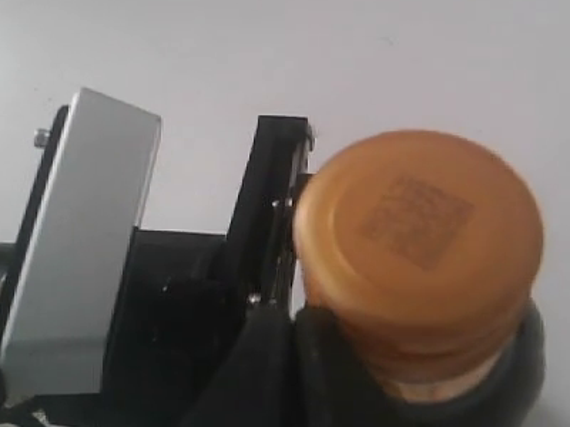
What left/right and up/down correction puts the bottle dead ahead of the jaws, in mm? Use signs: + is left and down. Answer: (-22, -24)
